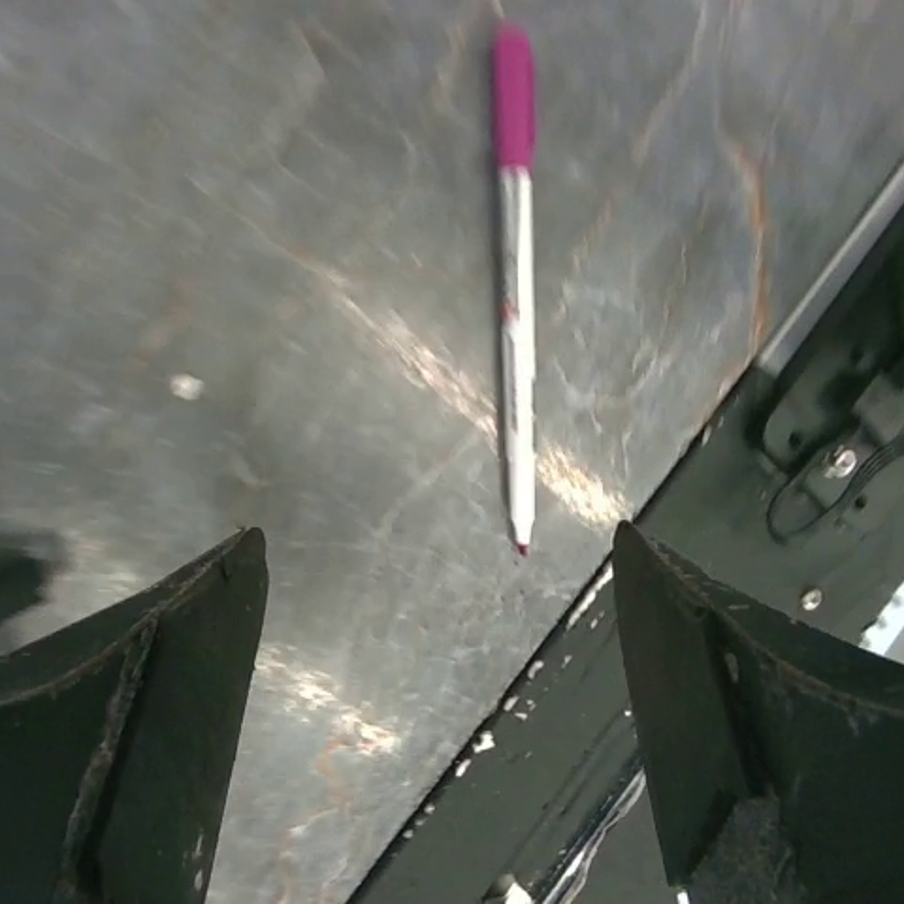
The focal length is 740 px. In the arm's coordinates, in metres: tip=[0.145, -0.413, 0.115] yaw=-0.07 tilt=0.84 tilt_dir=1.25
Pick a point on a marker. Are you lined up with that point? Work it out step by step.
Marker: pixel (515, 55)
Going straight down, the gripper lands at: (363, 497)
Error right in the picture ≈ 0.048 m
Error up in the picture ≈ 0.141 m
Picture right, in the arm's axes = (cos(yaw), sin(yaw)) = (cos(-0.07), sin(-0.07)) = (0.998, -0.070)
Picture up, in the arm's axes = (-sin(yaw), cos(yaw)) = (0.070, 0.998)
Move = error right × picture right + error up × picture up = 0.048 × (0.998, -0.070) + 0.141 × (0.070, 0.998) = (0.058, 0.137) m
Goal = tip + move = (0.145, -0.413) + (0.058, 0.137) = (0.203, -0.276) m
Length of the move = √(0.058² + 0.137²) = 0.149 m
Lined up (within 0.02 m)? 0.149 ≥ 0.02, so no
